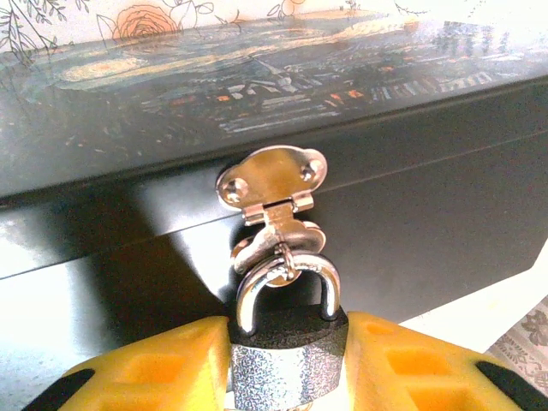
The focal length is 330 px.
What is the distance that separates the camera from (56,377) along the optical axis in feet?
0.264

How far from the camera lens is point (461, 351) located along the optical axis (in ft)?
0.219

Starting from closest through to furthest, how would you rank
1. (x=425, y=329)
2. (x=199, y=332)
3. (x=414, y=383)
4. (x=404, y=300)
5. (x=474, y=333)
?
(x=414, y=383) → (x=199, y=332) → (x=404, y=300) → (x=425, y=329) → (x=474, y=333)

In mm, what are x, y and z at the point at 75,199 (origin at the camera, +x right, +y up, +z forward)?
(-37, 1, 60)

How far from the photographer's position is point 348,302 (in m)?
0.106

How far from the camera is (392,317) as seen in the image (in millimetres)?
119

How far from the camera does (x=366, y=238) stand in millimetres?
93

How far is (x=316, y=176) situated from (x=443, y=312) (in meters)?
0.523

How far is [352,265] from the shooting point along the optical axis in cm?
9.7

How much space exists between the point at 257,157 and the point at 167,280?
0.117ft

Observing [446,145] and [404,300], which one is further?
[404,300]

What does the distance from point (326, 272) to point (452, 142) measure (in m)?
0.045

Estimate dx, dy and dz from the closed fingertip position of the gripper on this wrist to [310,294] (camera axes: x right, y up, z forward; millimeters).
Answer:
(8, 9, 0)

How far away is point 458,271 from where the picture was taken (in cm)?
11.9

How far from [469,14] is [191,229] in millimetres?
305

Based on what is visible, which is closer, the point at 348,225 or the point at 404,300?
the point at 348,225

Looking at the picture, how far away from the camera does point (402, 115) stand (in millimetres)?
73

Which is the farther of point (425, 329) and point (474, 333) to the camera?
point (474, 333)

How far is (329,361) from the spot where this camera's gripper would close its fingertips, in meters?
0.015

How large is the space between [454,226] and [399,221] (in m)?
0.024

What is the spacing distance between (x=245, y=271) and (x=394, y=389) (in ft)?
0.129

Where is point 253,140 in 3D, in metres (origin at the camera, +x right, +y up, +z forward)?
(-0.005, 0.013, 0.066)

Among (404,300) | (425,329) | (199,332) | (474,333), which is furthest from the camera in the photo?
(474,333)

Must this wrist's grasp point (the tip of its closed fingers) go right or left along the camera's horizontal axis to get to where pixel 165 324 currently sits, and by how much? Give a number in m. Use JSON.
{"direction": "left", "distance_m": 0.030}

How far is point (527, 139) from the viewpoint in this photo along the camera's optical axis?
0.093 meters

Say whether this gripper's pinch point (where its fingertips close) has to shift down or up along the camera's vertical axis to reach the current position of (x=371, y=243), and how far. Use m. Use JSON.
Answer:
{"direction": "up", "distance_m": 0.024}

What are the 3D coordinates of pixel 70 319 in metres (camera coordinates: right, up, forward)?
(-0.045, -0.025, 0.072)
